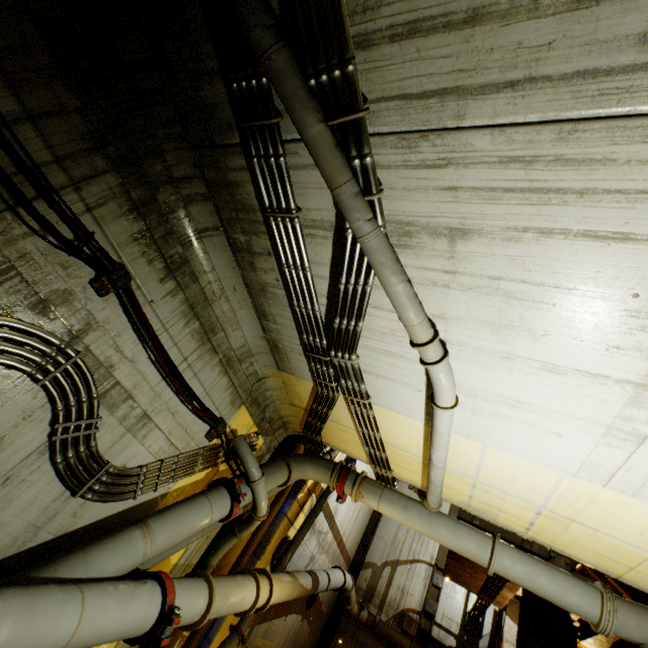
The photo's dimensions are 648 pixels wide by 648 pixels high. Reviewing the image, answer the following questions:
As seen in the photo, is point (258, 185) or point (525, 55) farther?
point (258, 185)

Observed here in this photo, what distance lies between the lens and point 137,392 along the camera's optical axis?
4.14m

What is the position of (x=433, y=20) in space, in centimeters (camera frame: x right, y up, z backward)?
(67, 185, -197)

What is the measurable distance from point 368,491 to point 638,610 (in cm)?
412

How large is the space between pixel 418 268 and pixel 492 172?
1.02 meters

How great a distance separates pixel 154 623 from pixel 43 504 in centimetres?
179

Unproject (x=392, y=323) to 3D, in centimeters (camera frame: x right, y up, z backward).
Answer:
(79, 1, -376)

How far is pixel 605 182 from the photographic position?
204 centimetres

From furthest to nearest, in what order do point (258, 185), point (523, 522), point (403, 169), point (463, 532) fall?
point (463, 532), point (523, 522), point (258, 185), point (403, 169)

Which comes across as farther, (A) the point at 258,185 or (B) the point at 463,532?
(B) the point at 463,532

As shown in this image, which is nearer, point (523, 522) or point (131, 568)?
point (131, 568)

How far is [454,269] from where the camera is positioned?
9.66 ft

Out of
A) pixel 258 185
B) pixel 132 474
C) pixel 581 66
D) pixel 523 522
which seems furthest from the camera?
pixel 523 522

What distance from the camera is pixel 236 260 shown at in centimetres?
452

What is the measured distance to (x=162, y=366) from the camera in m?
4.30

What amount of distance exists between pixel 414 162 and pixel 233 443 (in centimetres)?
508

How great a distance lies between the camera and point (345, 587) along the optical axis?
1066cm

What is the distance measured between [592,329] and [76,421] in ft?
16.6

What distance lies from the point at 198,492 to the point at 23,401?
2.75 meters

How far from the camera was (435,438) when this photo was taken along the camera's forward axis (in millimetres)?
4316

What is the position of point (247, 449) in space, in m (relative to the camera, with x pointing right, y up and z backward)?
(-1.32, -2.15, -5.58)

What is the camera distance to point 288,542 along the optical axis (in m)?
8.78

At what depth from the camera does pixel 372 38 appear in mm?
2182
